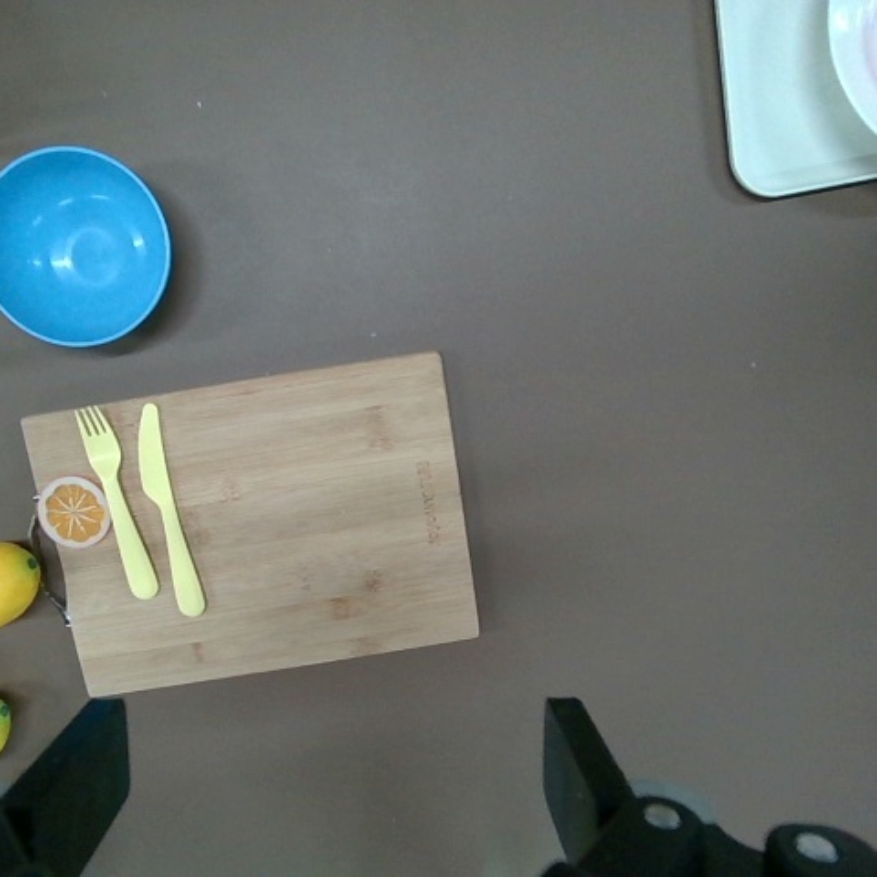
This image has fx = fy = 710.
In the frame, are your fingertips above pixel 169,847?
yes

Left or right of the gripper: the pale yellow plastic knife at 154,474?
left

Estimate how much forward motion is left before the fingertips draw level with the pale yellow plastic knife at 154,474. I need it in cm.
38.9 centimetres

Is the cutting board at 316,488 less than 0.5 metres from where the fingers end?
yes

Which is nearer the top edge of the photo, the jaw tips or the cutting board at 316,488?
the cutting board at 316,488

